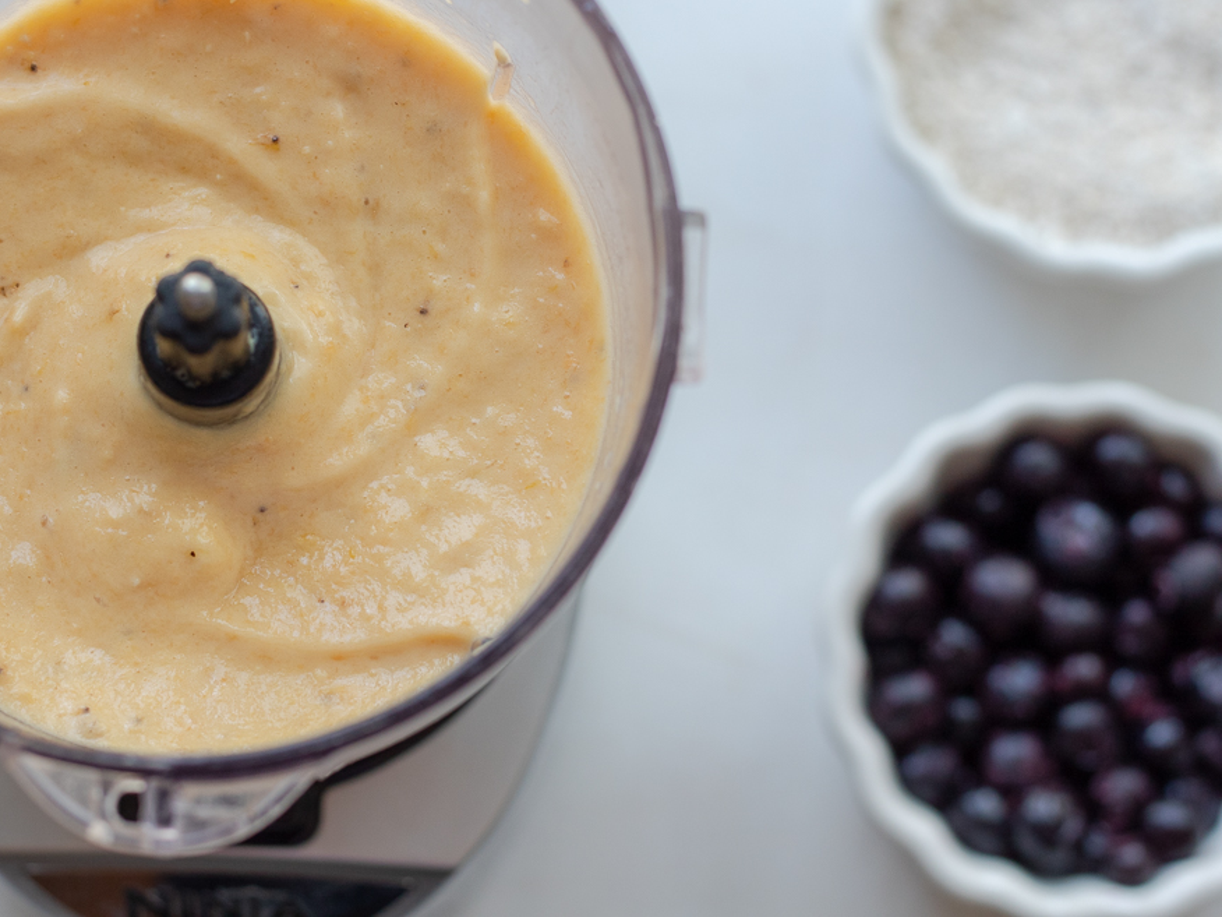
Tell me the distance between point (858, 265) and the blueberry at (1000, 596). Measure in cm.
5.8 cm
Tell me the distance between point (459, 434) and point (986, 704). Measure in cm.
9.4 cm
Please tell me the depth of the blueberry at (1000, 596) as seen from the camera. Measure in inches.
11.7 in
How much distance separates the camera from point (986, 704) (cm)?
29.9 cm
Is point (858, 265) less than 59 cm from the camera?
Yes
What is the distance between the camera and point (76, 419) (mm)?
252 mm
